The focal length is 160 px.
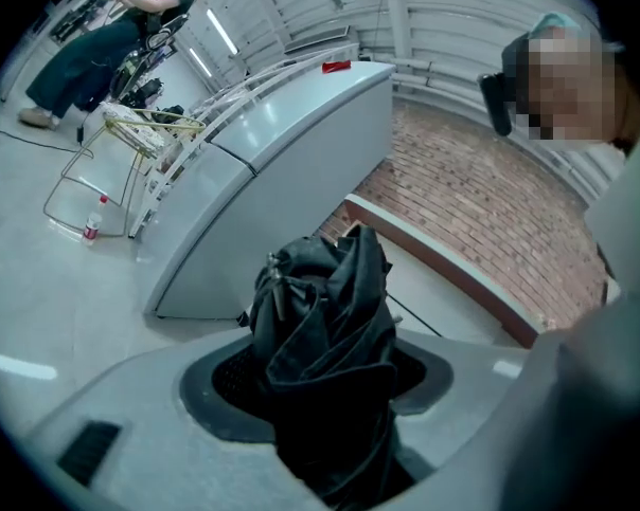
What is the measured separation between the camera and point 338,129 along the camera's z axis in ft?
1.71

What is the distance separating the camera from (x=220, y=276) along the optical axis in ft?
1.93

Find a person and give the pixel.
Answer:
[100, 44]

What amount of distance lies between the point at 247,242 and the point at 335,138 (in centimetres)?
54.5

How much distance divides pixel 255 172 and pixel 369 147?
24.77 inches

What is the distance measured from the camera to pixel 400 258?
261mm

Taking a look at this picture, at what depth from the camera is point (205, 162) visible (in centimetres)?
51.5

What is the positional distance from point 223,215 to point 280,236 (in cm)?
29.0

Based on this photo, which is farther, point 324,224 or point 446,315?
point 324,224

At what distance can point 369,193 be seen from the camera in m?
0.93

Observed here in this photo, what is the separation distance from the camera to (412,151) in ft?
3.06

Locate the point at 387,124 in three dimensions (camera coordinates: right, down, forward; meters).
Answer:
(0.377, -0.729, 0.688)

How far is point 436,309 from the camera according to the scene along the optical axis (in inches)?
8.64

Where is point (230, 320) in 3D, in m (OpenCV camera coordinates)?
(-0.506, 0.372, 0.811)

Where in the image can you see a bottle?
(93, 229)

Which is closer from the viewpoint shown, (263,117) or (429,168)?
(263,117)

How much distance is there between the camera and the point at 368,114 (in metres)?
0.56

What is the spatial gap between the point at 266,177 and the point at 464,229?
1.00 m
